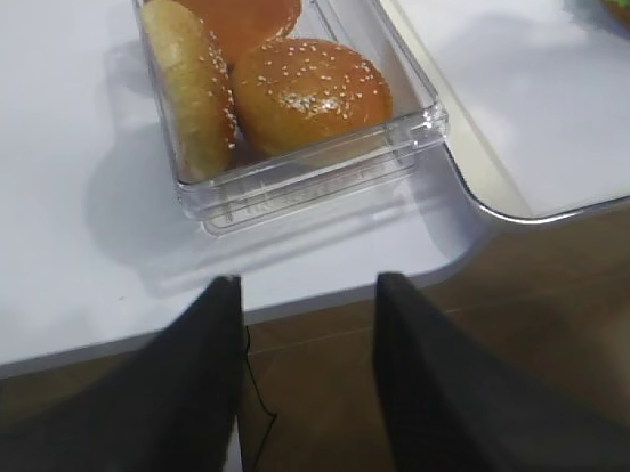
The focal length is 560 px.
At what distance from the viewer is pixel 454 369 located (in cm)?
8.0

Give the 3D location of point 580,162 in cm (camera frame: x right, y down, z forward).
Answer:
(15.1, -4.2, 32.4)

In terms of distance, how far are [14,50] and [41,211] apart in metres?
0.16

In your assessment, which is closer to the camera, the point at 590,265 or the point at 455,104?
the point at 455,104

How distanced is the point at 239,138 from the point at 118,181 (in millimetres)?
83

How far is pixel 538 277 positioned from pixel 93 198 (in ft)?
3.38

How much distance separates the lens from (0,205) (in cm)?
33.1

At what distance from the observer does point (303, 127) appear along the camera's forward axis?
27.9 cm

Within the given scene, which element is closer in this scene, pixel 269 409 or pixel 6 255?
pixel 6 255

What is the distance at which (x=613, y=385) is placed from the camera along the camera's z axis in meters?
1.08

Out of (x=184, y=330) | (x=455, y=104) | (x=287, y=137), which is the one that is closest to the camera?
(x=184, y=330)

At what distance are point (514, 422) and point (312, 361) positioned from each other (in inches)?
42.50

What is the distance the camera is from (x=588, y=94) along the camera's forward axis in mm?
349

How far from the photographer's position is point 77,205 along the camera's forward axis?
32.8 centimetres

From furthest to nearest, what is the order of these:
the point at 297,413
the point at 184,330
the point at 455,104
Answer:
the point at 297,413 → the point at 455,104 → the point at 184,330

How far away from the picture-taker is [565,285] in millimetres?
1163

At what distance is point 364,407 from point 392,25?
0.87 metres

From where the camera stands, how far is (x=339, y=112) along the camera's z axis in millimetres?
281

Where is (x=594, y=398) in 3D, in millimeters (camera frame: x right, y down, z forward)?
(511, 297, 1064)

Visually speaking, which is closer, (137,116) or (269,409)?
(137,116)

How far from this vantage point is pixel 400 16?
1.324 ft

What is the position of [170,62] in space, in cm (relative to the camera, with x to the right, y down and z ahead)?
(-7.2, -8.7, 27.5)

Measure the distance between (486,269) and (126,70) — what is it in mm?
941
